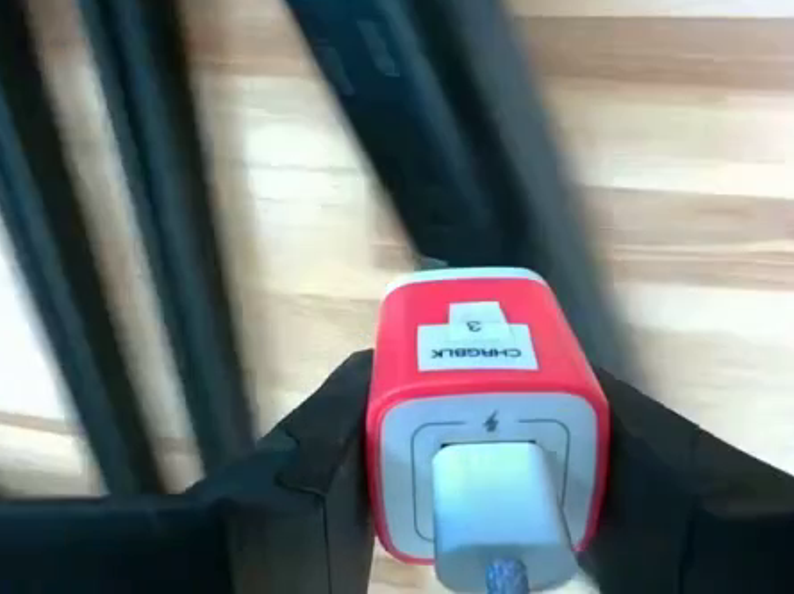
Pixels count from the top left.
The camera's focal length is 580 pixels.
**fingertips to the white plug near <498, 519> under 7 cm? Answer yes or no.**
yes

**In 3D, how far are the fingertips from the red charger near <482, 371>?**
Approximately 1.3 in.

